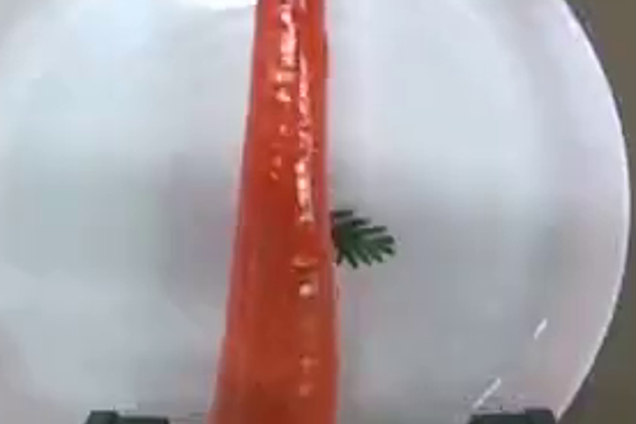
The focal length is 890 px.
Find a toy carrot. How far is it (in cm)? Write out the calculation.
Position in the image: (273, 415)
Opposite edges: (234, 270), (332, 278)
Apparent size = √((332 − 234)² + (278 − 270)²) = 98 px
Real size ≈ 2.3 cm
Depth = focal length × real size / apparent size = 890 × 2.3 / 98 = 20.9 cm
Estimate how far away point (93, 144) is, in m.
0.226
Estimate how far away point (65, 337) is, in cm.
22.8
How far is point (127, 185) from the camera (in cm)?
22.9
